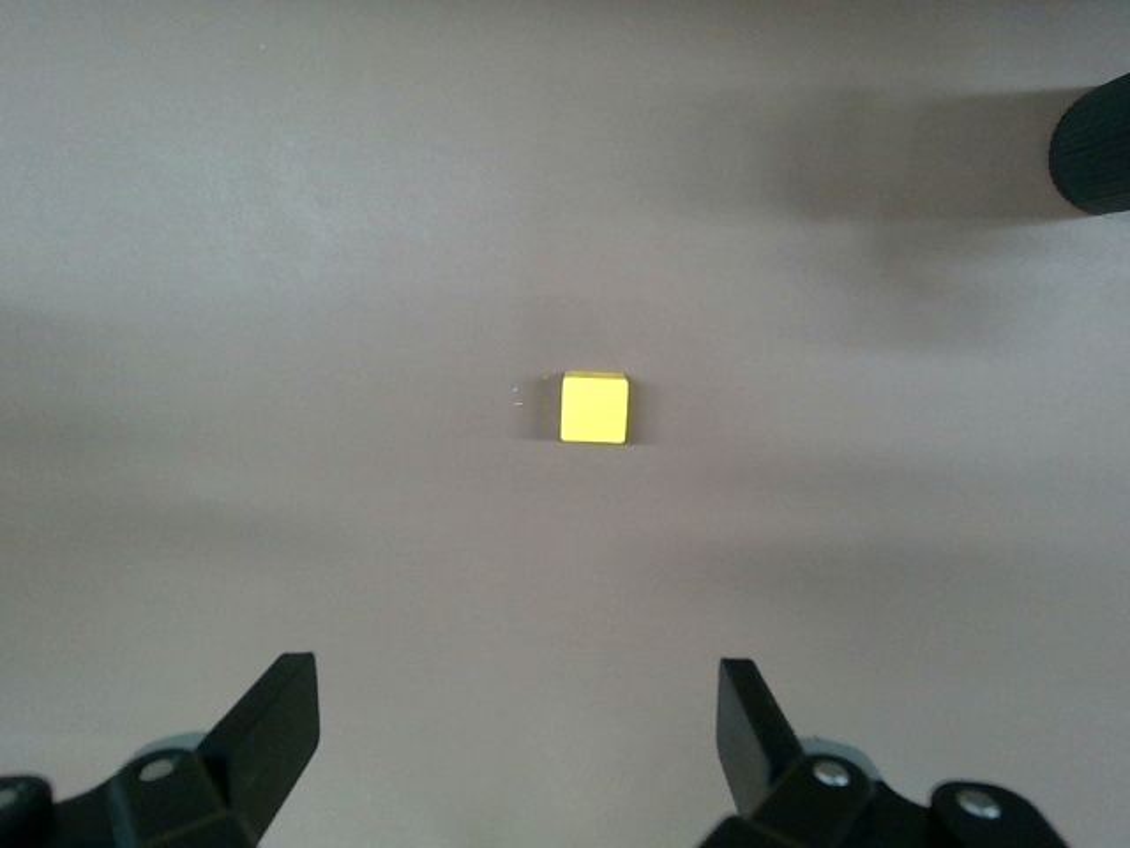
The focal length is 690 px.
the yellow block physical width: 4.9 cm
